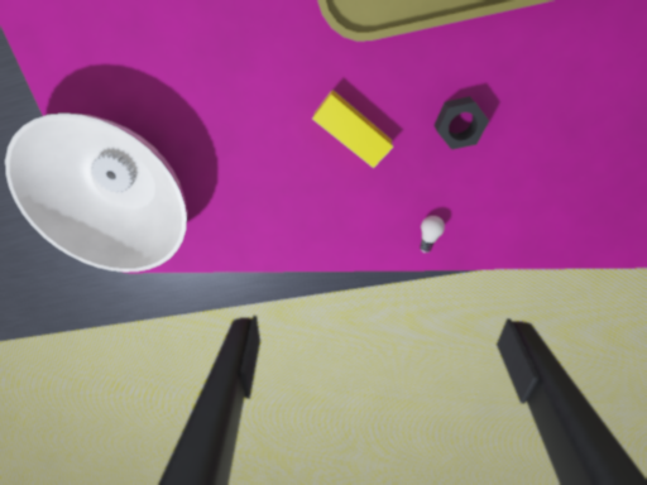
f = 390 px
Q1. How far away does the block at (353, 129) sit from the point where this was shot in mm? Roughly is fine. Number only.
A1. 354

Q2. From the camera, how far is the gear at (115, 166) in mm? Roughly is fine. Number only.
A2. 396

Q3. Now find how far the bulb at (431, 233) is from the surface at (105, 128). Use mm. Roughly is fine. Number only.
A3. 335

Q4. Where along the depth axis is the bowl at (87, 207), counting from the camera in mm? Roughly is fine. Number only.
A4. 432

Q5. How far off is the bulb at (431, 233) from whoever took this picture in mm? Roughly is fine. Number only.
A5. 406

